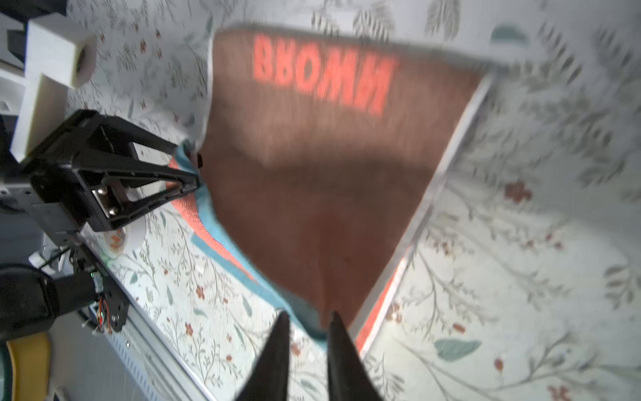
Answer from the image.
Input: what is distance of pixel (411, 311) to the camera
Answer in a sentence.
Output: It's roughly 18.8cm from the lens.
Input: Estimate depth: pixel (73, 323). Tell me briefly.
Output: About 51.6cm from the camera.
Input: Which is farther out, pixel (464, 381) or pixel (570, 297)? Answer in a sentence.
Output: Pixel (464, 381) is more distant.
